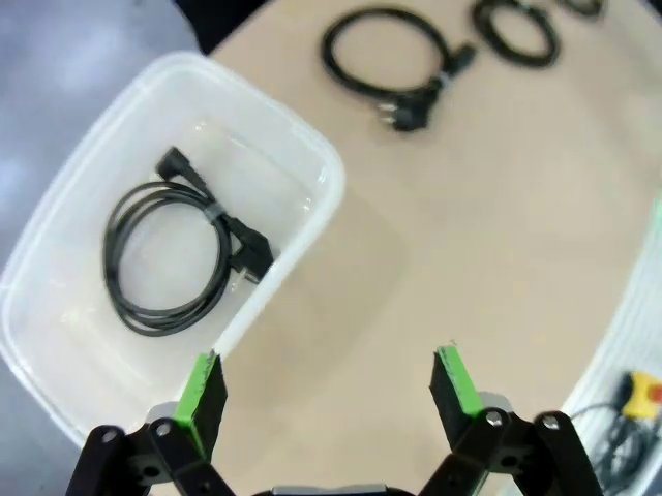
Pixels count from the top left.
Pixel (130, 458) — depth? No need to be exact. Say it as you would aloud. Eight centimetres
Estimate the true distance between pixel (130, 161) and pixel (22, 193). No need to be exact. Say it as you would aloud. One hundred fifty centimetres
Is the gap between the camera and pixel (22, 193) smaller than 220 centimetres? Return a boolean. True
